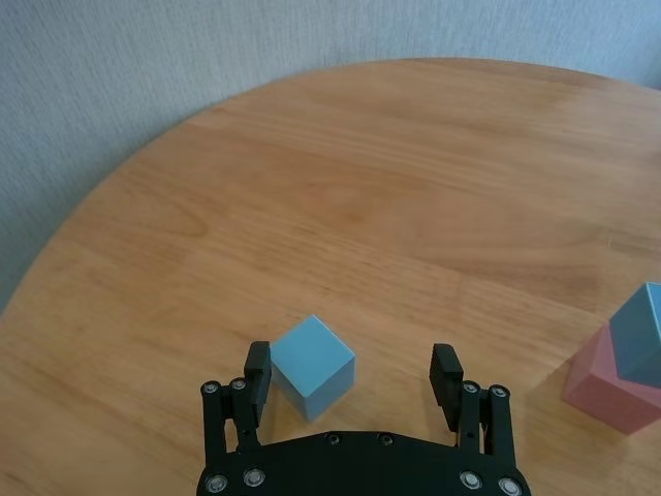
Does pixel column 394, row 407 lie beyond 0.4 meters of the camera? Reply YES or NO.
NO
Pixel column 392, row 119 — depth in m? No need to be exact. Use a full sentence.
The distance between the lens and pixel column 392, row 119 is 0.36 meters.
Checking: how far is pixel column 611, row 304 from my camera right now in m? No need to be exact. Use a full sentence.
Relative to the camera, pixel column 611, row 304 sits at a depth of 0.23 meters.
Which has more distance from the camera: pixel column 58, row 244 or pixel column 552, row 346? Use a full sentence.
Between pixel column 58, row 244 and pixel column 552, row 346, the one that lies farther from the camera is pixel column 58, row 244.
which is deeper pixel column 243, row 465 or pixel column 480, row 213
Use a full sentence.
Comparing pixel column 243, row 465 with pixel column 480, row 213, the object at greater depth is pixel column 480, row 213.
Can you measure pixel column 392, row 119 to pixel column 552, row 346 in m? No need to be exact. Use a full sentence.
Measured in 3D, the distance from pixel column 392, row 119 to pixel column 552, row 346 is 0.23 meters.
